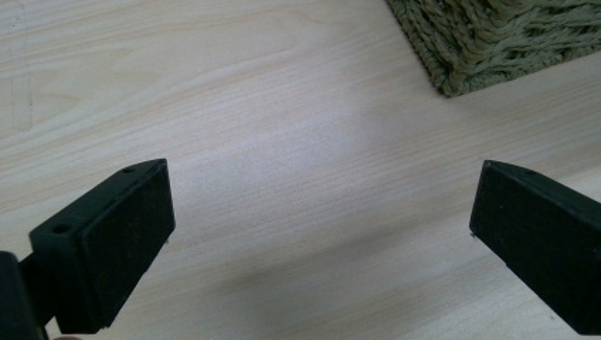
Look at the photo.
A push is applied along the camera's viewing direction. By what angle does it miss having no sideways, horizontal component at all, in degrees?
19

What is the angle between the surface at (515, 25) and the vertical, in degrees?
2

